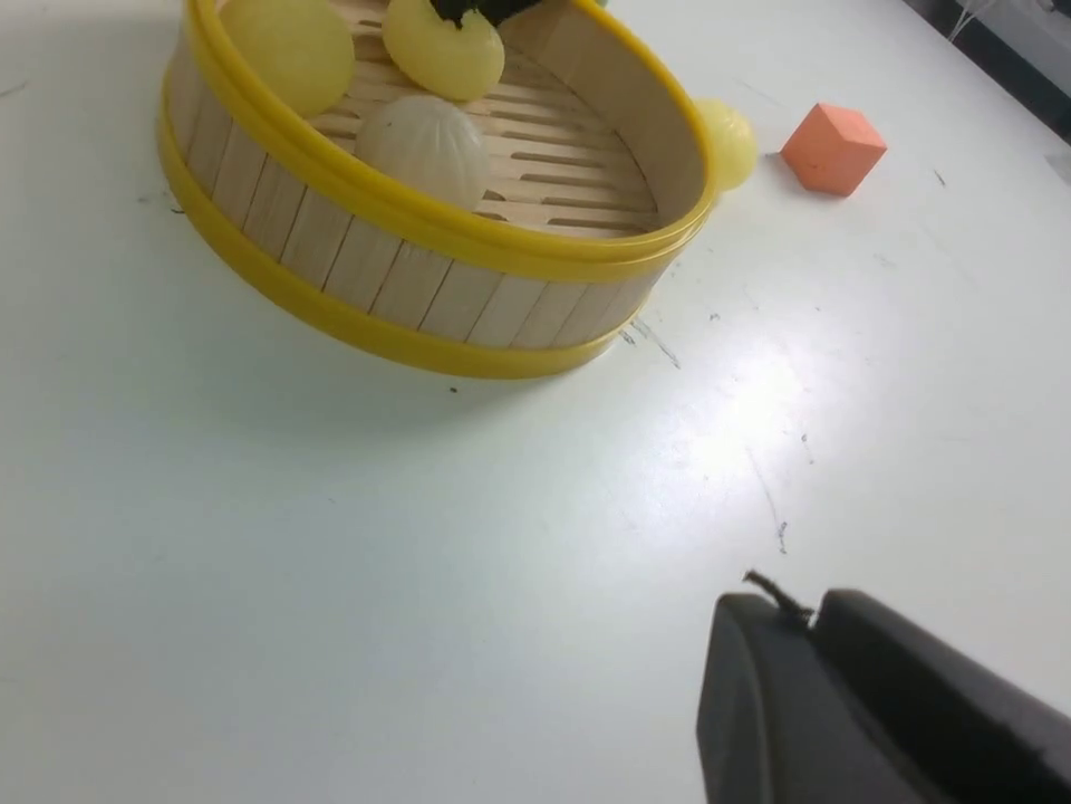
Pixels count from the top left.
How far is the orange cube seen at (x=832, y=152) away from the basket seen at (x=495, y=292)? Tell me briefly.
=> Roughly 0.32 m.
is the orange cube seen at (x=832, y=152) thinner than 0.1 m across
=> yes
